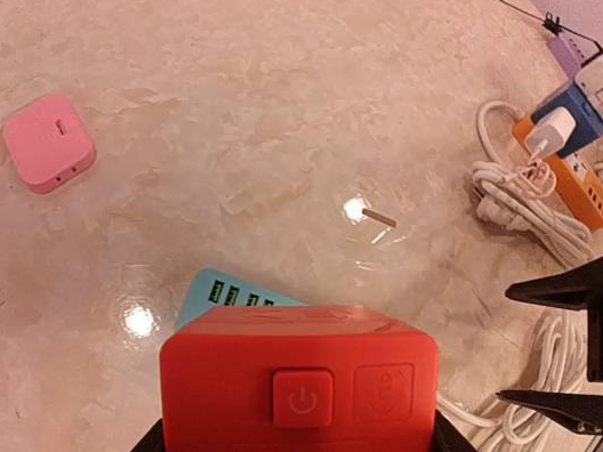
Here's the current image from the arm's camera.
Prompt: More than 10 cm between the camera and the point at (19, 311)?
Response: Yes

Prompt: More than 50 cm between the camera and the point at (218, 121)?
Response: No

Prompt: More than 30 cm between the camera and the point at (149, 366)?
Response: No

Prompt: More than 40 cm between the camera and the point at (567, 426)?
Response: No

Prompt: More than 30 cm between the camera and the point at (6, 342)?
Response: No

